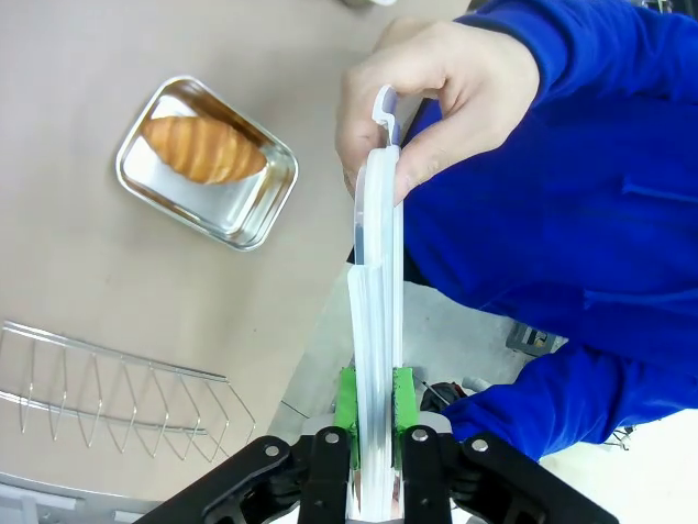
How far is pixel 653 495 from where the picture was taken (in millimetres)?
3204

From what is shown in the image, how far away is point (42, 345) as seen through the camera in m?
0.336

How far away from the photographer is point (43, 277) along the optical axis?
32.9 cm

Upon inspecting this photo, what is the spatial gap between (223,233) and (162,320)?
127 mm

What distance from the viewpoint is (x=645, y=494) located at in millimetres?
3282

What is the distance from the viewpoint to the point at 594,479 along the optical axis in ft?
12.645

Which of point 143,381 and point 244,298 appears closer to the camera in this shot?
point 143,381

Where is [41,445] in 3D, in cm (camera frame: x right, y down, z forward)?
(-37.5, 22.0, 34.0)

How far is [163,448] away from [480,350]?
110.61 inches

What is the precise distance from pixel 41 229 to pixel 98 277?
0.084 m

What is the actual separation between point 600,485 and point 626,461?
441mm

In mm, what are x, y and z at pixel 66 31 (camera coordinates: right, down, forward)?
(-288, -238, 281)

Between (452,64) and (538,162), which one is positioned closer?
(452,64)

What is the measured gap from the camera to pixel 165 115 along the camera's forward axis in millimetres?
378

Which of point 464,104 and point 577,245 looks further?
point 577,245

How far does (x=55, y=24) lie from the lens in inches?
10.66

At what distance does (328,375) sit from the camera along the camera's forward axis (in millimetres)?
1876
